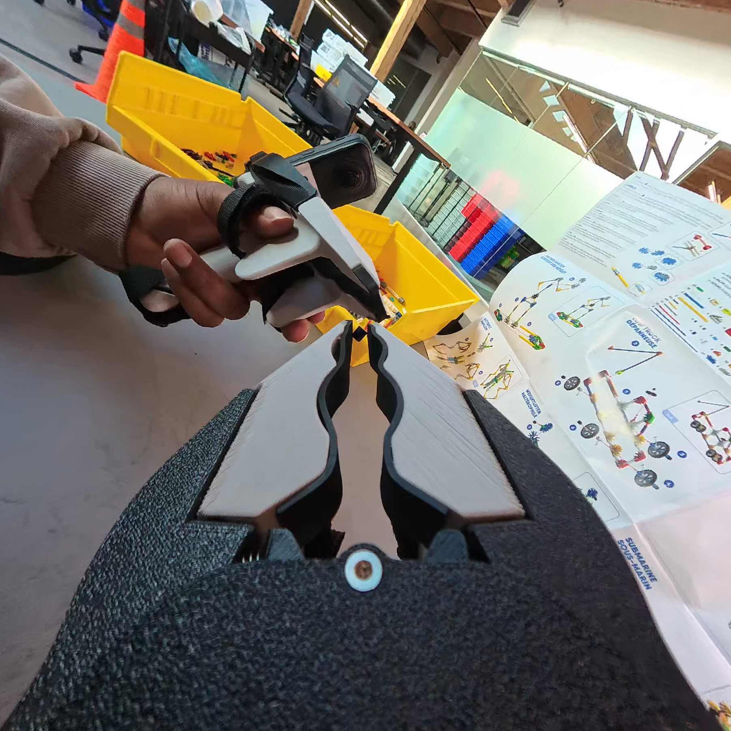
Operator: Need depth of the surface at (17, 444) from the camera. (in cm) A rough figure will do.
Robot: roughly 17 centimeters
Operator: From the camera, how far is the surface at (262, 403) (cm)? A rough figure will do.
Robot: roughly 9 centimeters
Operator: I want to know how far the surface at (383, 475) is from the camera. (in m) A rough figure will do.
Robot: roughly 0.08 meters
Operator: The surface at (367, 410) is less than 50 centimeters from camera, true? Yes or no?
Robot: yes
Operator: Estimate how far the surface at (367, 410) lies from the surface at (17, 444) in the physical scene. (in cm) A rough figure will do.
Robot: roughly 26 centimeters
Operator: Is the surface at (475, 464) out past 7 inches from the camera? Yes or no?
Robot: no
